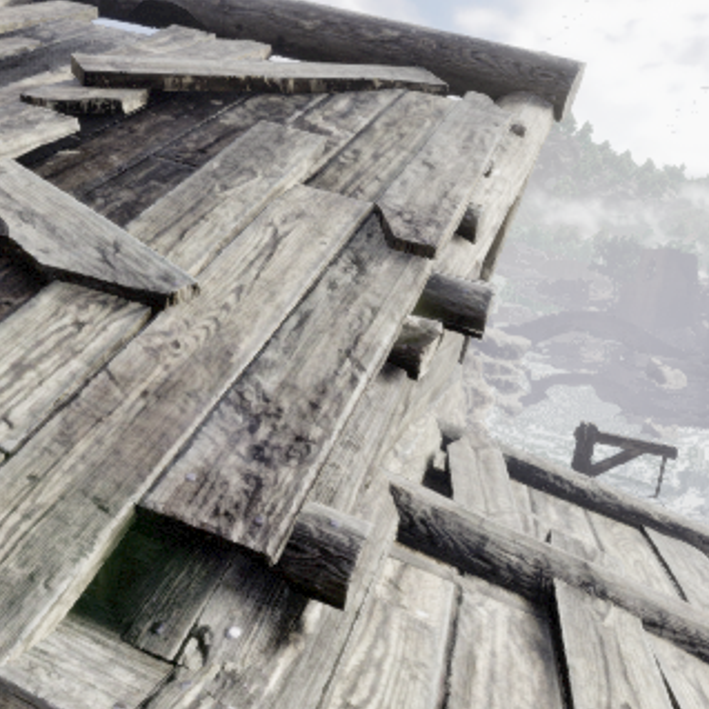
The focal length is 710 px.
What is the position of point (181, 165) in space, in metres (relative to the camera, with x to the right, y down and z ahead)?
(-0.87, -0.94, 3.51)

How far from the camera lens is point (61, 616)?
1.61m

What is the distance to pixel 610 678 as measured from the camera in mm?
2599

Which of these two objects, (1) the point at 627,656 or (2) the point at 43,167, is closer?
(1) the point at 627,656

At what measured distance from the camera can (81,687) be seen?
1438 millimetres

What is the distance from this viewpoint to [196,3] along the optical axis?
19.8ft

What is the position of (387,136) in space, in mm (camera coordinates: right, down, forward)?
(186, -1268, 4176)

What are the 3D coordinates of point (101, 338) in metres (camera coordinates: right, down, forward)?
(-0.82, -0.05, 2.26)

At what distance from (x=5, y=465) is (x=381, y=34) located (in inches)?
190

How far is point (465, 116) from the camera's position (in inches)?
180

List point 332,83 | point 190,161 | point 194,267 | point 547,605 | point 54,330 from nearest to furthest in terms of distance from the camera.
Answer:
point 54,330, point 194,267, point 547,605, point 190,161, point 332,83

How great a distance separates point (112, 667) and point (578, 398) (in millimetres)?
47855

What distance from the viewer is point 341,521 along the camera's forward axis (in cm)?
185

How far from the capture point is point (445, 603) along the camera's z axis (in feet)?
9.39

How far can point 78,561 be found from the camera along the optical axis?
163 cm

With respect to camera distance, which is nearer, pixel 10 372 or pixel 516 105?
pixel 10 372

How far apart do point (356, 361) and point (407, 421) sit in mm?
2108

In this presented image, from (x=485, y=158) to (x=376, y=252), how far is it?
4.25 ft

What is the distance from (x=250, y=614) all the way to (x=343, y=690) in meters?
0.47

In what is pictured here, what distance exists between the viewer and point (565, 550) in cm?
365

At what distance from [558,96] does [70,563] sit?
15.9 ft

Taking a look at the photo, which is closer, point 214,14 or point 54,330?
point 54,330

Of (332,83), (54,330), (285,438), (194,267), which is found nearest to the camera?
(285,438)
